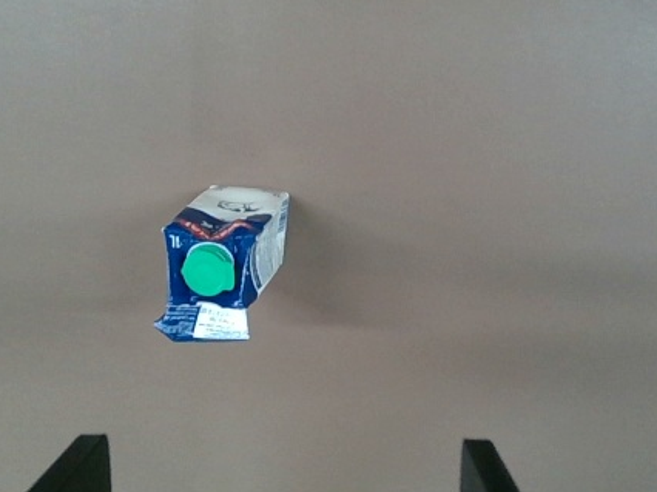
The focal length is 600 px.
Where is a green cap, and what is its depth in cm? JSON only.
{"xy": [208, 266], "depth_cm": 37.4}
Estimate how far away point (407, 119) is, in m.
0.55
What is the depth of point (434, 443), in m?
0.62
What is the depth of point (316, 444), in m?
0.62
